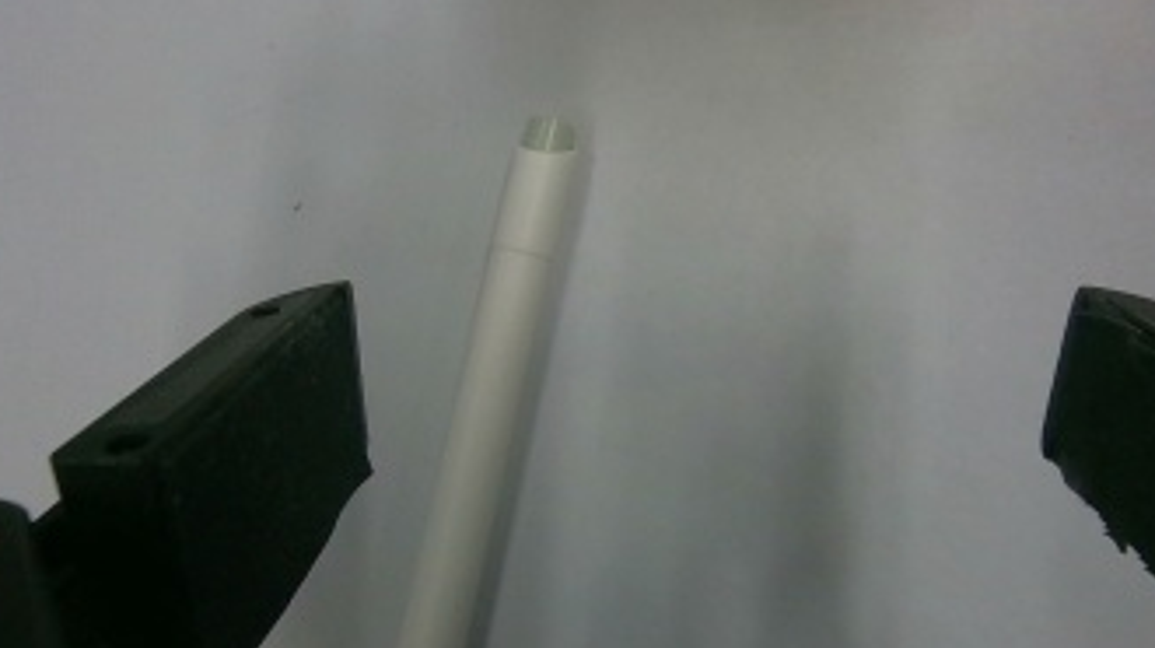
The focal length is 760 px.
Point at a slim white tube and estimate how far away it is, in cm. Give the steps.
Location: (456, 558)
Endpoints: (455, 411), (517, 425)
Span in the image = √((517 - 455)² + (425 - 411)²) = 64 px
Actual span ≈ 1.2 cm
Depth = focal length · actual span / span in the image = 760 · 1.2 / 64 = 14.2 cm
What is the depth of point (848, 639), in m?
0.147
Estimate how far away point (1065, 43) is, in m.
0.156
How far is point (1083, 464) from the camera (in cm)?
8.7
